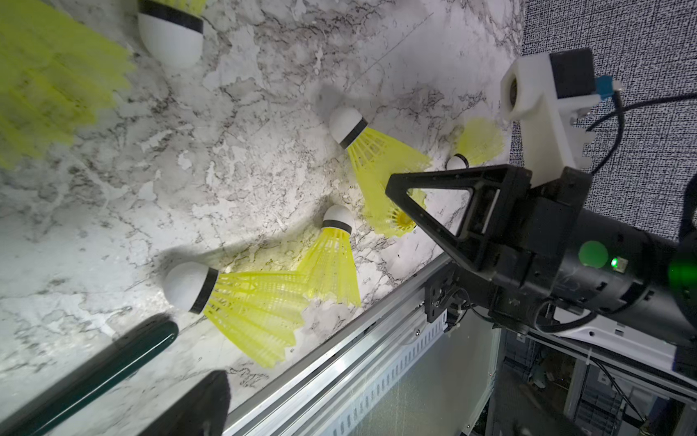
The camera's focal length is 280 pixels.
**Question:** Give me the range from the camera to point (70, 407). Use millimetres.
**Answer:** 140 mm

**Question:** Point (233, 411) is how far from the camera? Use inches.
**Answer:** 8.5 in

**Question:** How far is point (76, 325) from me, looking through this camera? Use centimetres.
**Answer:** 14.3 cm

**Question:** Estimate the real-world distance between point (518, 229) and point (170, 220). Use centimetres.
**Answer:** 19.4 cm

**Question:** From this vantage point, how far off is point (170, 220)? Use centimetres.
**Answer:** 16.5 cm

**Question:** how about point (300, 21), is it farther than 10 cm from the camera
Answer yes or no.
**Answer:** Yes

